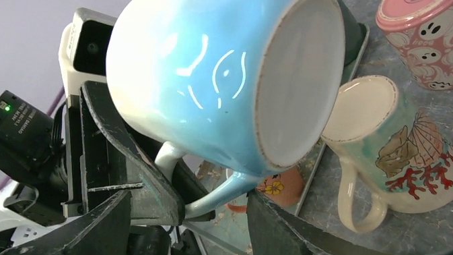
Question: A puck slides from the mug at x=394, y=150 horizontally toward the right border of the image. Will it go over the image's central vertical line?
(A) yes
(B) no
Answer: (B) no

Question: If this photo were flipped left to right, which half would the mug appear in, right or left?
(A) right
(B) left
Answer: (B) left

